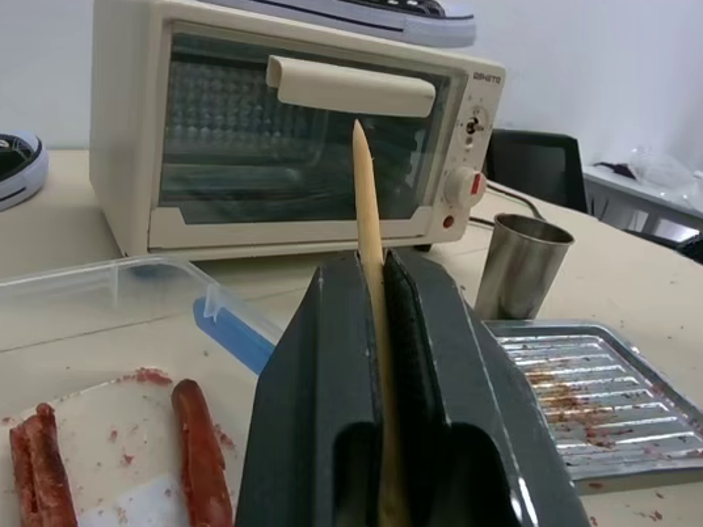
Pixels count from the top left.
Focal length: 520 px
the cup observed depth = 387 mm
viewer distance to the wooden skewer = 65 mm
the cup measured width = 53 mm
